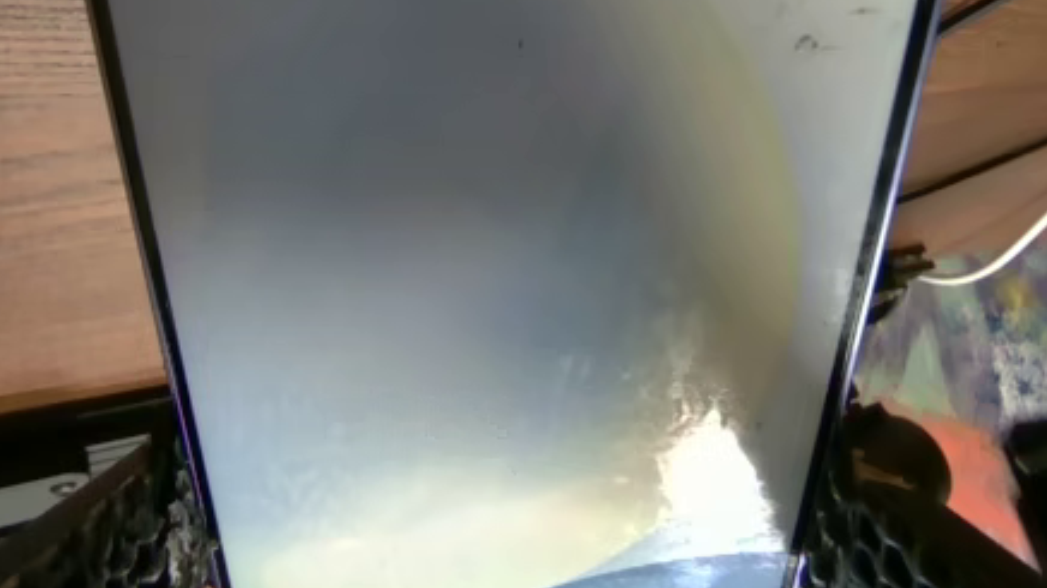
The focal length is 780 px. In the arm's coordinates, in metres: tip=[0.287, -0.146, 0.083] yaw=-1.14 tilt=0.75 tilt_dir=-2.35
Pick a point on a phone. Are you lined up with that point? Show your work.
Phone: pixel (510, 6)
Spot straight below the gripper: (508, 463)
Offset right in the picture ≈ 0.011 m
Offset up in the picture ≈ 0.042 m
Picture right, in the arm's axes = (cos(yaw), sin(yaw)) = (cos(-1.14), sin(-1.14)) = (0.418, -0.909)
Picture up, in the arm's axes = (-sin(yaw), cos(yaw)) = (0.909, 0.418)
Move = offset right × picture right + offset up × picture up = 0.011 × (0.418, -0.909) + 0.042 × (0.909, 0.418) = (0.043, 0.008) m
Target = tip + move = (0.287, -0.146) + (0.043, 0.008) = (0.330, -0.138) m
Length of the move = √(0.043² + 0.008²) = 0.044 m
Lined up (within 0.02 m)? 0.044 ≥ 0.02, so no
